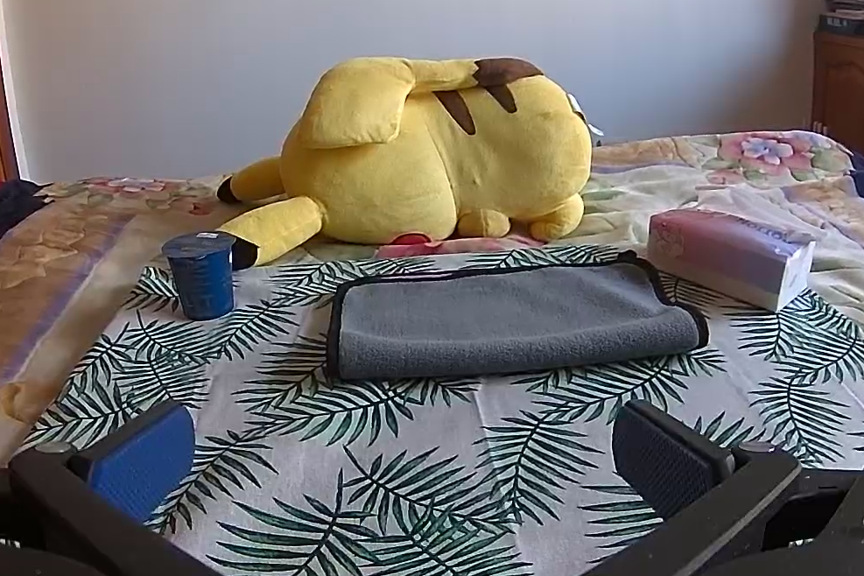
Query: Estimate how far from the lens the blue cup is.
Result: 545 mm
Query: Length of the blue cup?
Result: 77 mm
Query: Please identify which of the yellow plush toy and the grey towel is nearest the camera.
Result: the grey towel
